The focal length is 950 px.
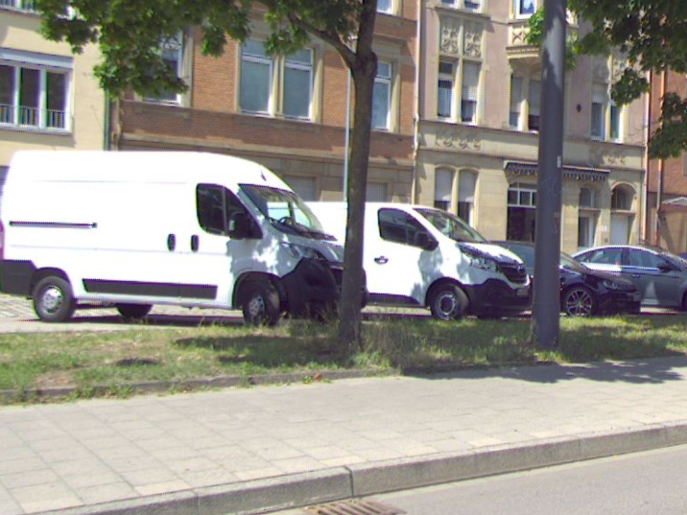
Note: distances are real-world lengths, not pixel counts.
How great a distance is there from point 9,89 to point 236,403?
2386 cm

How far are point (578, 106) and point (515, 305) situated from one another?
2019 centimetres

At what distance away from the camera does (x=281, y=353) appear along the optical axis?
33.7 ft

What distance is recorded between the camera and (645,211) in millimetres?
34775

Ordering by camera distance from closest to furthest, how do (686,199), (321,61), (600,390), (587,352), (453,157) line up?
1. (600,390)
2. (587,352)
3. (321,61)
4. (453,157)
5. (686,199)

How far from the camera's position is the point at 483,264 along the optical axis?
14822mm

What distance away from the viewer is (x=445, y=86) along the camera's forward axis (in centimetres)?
3504

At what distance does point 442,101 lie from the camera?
103 ft

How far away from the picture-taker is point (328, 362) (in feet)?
31.9

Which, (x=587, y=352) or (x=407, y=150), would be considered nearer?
(x=587, y=352)

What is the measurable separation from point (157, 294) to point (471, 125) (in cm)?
1923

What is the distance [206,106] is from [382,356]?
60.1 ft

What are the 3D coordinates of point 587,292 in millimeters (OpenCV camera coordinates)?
(4411, 595, 16725)

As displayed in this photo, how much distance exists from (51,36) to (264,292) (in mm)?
4578

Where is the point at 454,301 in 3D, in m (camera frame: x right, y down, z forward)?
(1.77, 0.67, 14.94)

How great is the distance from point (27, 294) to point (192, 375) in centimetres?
699

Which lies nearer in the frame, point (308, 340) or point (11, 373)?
point (11, 373)

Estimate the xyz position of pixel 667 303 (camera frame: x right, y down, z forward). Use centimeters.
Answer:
(667, 92, 1885)

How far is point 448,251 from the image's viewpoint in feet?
49.6

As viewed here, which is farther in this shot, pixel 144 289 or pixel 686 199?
pixel 686 199

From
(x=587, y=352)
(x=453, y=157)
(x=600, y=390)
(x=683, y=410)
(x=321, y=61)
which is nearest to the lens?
(x=683, y=410)

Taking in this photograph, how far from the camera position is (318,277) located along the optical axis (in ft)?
44.0

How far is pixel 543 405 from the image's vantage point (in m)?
8.19
